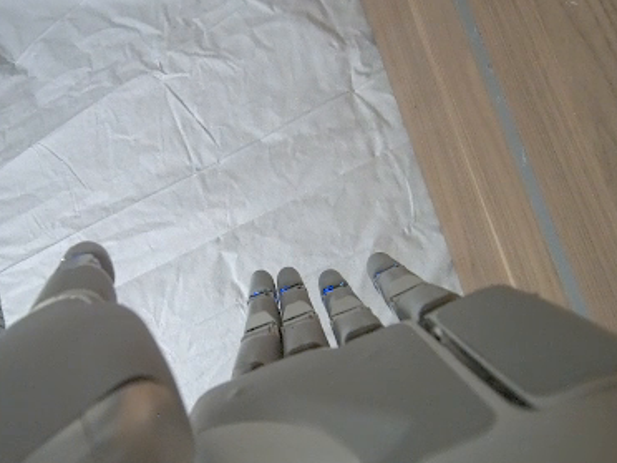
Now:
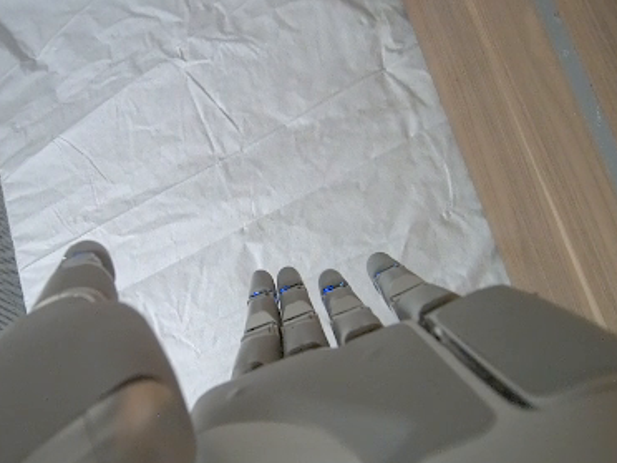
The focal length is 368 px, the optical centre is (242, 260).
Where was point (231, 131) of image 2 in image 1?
[208, 144]
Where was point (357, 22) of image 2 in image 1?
[328, 45]
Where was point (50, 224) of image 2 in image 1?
[28, 229]
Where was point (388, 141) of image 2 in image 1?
[356, 159]
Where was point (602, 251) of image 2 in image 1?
[531, 273]
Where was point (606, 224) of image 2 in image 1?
[532, 251]
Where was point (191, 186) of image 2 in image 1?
[169, 196]
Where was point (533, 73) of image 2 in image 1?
[474, 112]
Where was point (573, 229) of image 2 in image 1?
[509, 252]
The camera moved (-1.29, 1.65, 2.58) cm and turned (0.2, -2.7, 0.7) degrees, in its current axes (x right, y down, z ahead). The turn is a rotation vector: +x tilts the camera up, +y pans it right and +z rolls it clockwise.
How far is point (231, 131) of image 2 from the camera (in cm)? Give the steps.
In image 1: (208, 144)
Lens distortion: small, but non-square pixels can throw off triangulation
Depth ≈ 64.0 cm
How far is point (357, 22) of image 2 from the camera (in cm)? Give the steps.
In image 1: (328, 45)
Lens distortion: small, but non-square pixels can throw off triangulation
Depth ≈ 57.9 cm
